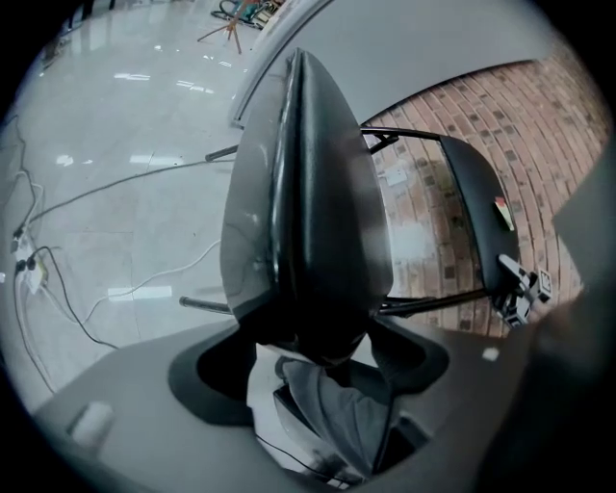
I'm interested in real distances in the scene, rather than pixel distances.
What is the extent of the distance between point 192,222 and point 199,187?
12.0cm

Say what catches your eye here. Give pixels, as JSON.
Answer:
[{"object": "seat", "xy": [318, 221]}]

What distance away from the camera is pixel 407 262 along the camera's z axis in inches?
16.53

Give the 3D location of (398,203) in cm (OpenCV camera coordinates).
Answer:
(29.5, -14.6, 44.7)

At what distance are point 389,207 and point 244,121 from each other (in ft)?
2.161

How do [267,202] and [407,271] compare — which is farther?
[407,271]

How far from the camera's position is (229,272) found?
0.264 ft

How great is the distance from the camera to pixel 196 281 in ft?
1.089

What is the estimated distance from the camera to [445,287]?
0.322 m

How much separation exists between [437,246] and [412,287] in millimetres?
149

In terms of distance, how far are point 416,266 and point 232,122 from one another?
34.98 inches

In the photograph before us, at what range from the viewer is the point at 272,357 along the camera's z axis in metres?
0.389

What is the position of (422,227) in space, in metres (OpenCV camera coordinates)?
(0.338, -0.057, 0.388)

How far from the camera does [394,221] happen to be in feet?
1.516

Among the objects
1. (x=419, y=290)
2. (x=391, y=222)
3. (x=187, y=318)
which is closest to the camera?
(x=187, y=318)

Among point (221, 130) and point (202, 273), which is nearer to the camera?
point (202, 273)

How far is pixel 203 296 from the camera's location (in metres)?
0.335

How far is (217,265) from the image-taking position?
0.375m
